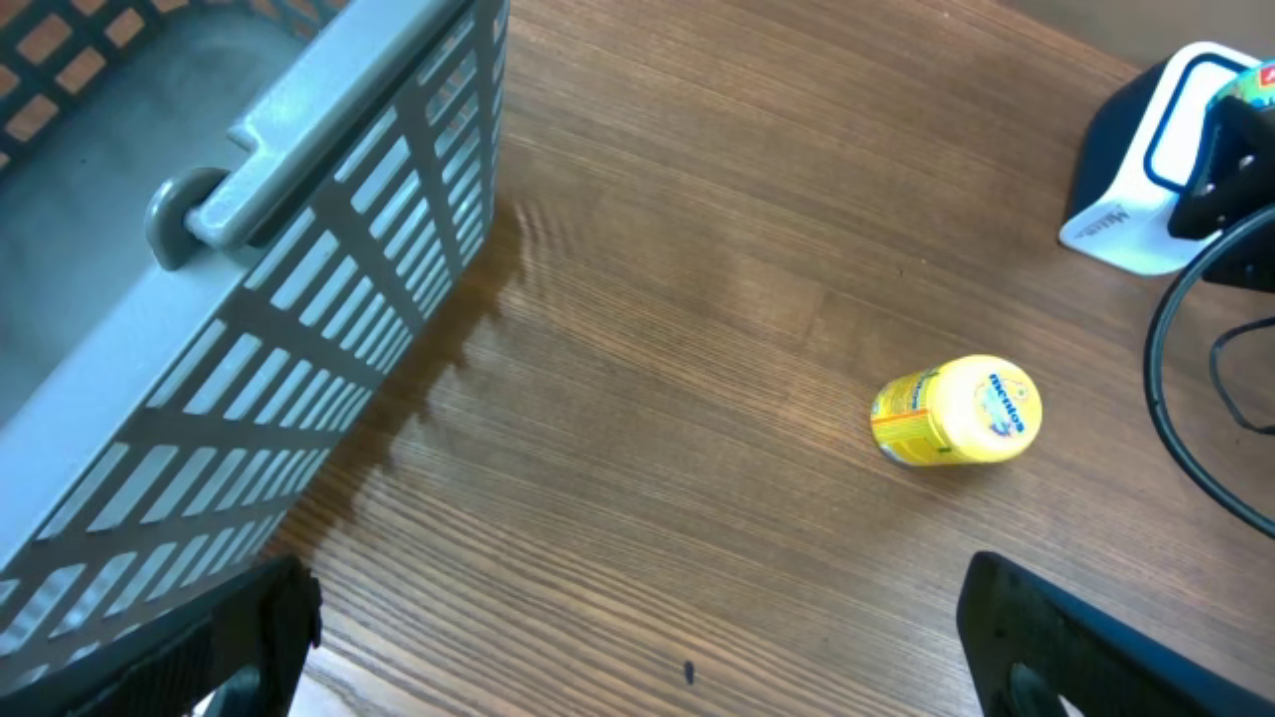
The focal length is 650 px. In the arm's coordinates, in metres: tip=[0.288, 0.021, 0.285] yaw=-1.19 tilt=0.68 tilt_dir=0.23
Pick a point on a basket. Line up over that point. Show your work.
Basket: pixel (250, 162)
Spot straight below the gripper: (576, 522)
Offset right in the picture ≈ -0.070 m
Offset up in the picture ≈ 0.073 m
Picture right, in the arm's axes = (cos(yaw), sin(yaw)) = (cos(-1.19), sin(-1.19)) = (0.372, -0.928)
Picture up, in the arm's axes = (-sin(yaw), cos(yaw)) = (0.928, 0.372)
Move = offset right × picture right + offset up × picture up = -0.070 × (0.372, -0.928) + 0.073 × (0.928, 0.372) = (0.042, 0.092) m
Target = tip + move = (0.288, 0.021) + (0.042, 0.092) = (0.330, 0.113) m
Distance to move = √(0.042² + 0.092²) = 0.101 m
Lined up before the move (within 0.02 m)? 0.101 ≥ 0.02, so no
